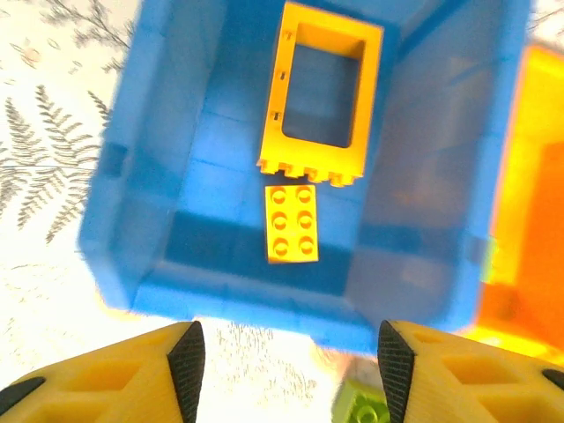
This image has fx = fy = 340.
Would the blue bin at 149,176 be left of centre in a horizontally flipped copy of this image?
No.
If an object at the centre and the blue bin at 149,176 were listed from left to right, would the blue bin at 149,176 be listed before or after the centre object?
Before.
